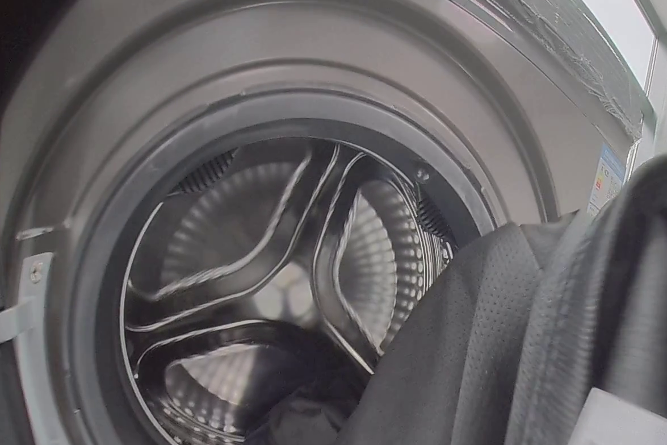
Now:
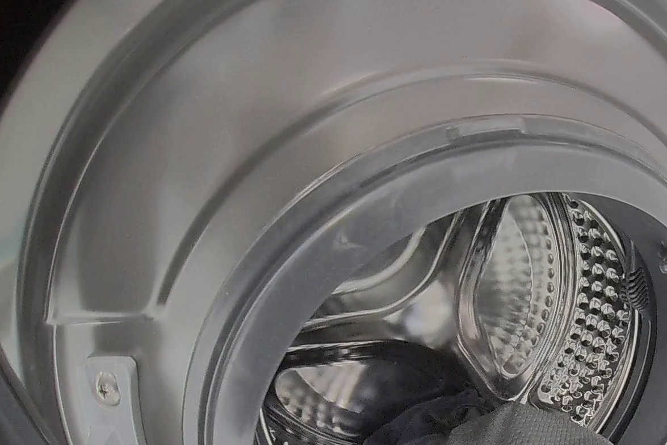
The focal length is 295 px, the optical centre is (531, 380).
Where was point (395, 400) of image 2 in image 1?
[273, 390]
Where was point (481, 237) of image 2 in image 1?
[335, 219]
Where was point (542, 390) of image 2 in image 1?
hidden
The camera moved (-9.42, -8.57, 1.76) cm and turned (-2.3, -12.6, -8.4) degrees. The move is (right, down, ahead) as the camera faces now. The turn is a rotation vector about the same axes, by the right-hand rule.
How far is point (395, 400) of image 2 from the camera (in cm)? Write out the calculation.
In image 1: (273, 390)
Lens distortion: too large to triangulate
Estimated depth ≈ 41.4 cm
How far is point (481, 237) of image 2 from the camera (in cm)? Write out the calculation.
In image 1: (335, 219)
Lens distortion: too large to triangulate
Estimated depth ≈ 34.9 cm
